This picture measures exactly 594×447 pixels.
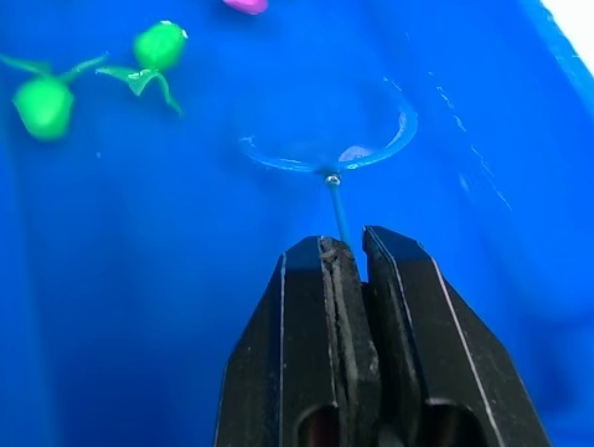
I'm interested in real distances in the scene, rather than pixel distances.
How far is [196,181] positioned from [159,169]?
0.043ft

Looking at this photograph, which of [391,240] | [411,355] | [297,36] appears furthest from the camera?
[297,36]

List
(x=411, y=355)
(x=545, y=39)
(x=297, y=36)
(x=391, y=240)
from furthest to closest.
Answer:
1. (x=297, y=36)
2. (x=545, y=39)
3. (x=391, y=240)
4. (x=411, y=355)

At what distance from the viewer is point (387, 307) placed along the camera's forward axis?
69 mm

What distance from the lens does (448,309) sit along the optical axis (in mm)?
67

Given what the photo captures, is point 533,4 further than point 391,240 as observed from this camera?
Yes

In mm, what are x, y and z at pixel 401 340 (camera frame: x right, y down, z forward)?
(14, 15, 63)

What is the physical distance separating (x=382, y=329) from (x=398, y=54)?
0.524 feet

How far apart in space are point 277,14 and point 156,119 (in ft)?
0.237

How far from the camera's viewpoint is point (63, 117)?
16.4 cm

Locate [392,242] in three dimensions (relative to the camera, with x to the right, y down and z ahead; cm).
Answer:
(1.6, 0.3, 8.2)

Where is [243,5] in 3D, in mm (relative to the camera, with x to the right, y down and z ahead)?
(-21, -87, 191)

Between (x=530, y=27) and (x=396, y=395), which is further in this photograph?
(x=530, y=27)

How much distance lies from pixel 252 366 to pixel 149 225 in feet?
0.346

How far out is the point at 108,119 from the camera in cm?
17.0

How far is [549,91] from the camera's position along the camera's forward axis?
147 mm

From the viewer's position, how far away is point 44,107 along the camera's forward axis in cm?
16.0

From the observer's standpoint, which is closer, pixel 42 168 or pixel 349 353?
pixel 349 353

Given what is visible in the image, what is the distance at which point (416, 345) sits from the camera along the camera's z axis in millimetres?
61

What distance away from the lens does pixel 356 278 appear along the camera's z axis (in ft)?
0.251

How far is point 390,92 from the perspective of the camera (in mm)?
191

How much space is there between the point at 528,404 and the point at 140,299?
115mm

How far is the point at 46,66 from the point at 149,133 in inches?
1.79
